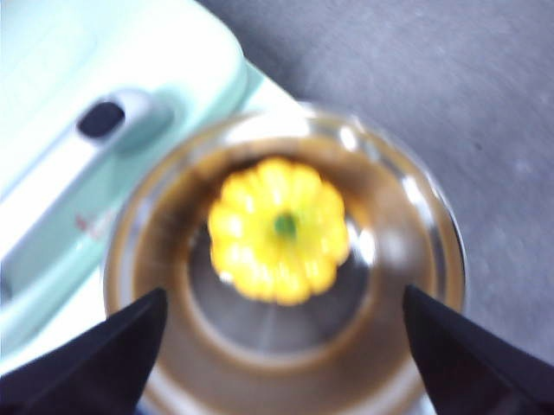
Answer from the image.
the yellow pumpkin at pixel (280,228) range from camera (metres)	0.200
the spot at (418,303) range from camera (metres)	0.108
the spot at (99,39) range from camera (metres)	0.218
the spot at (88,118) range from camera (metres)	0.178
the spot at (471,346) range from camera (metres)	0.084
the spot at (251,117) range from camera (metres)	0.161
